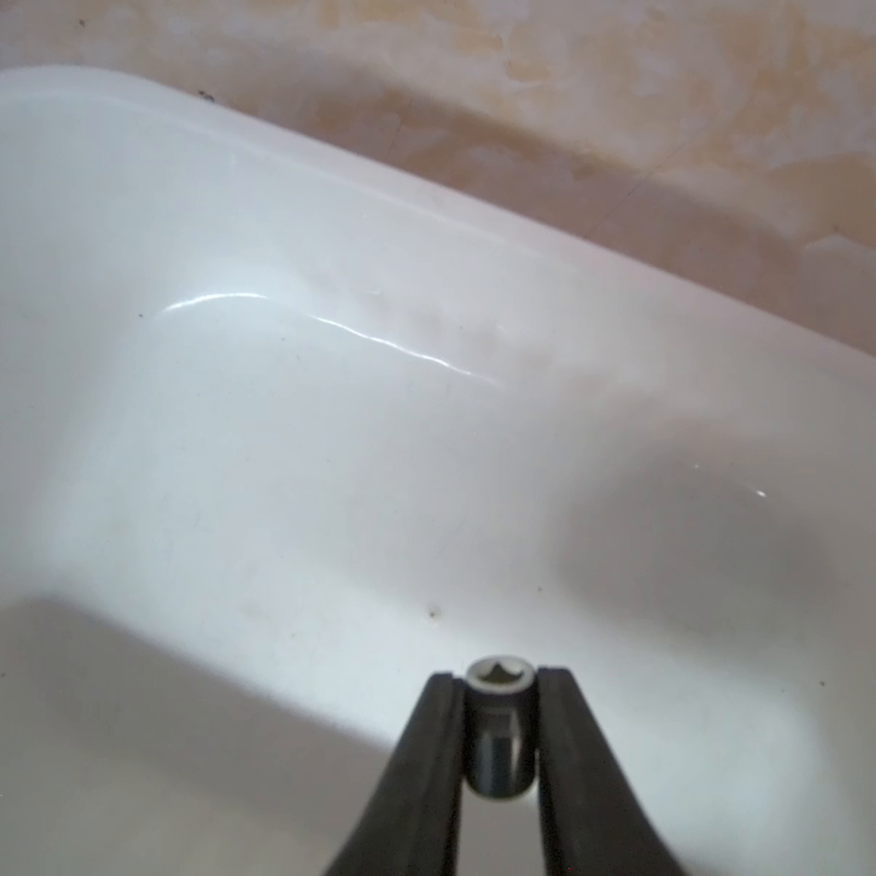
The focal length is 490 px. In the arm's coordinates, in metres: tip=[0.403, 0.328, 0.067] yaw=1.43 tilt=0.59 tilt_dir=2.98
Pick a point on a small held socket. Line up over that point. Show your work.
Small held socket: pixel (498, 729)
Spot straight below the gripper: (496, 710)
Gap right in the picture ≈ 0.000 m
Gap up in the picture ≈ 0.002 m
Picture right, in the arm's axes = (cos(yaw), sin(yaw)) = (cos(1.43), sin(1.43)) = (0.140, 0.990)
Picture up, in the arm's axes = (-sin(yaw), cos(yaw)) = (-0.990, 0.140)
Move = gap right · picture right + gap up · picture up = 0.000 · (0.140, 0.990) + 0.002 · (-0.990, 0.140) = (-0.002, 0.000) m
Goal = tip + move = (0.403, 0.328) + (-0.002, 0.000) = (0.401, 0.328) m
Length of the move = √((-0.002)² + 0.000²) = 0.002 m
Lined up before the move (within 0.02 m)? 0.002 < 0.02, so yes
